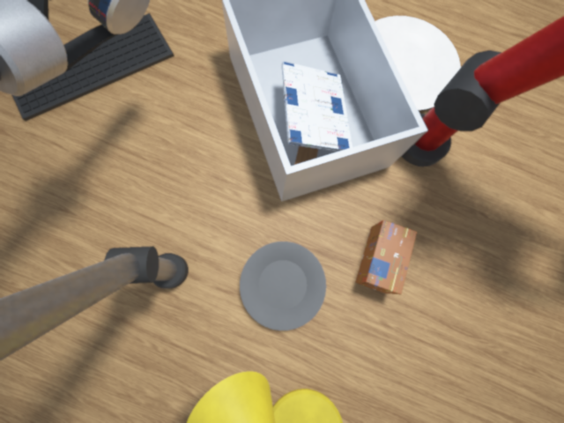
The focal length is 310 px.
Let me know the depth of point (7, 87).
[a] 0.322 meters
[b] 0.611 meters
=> a
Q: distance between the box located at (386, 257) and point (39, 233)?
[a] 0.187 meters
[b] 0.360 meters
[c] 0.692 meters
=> c
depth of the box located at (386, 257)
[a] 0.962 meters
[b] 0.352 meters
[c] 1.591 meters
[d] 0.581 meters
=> d
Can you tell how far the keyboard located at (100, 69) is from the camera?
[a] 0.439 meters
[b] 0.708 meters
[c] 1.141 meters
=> b
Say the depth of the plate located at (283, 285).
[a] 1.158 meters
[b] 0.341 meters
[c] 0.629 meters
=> c
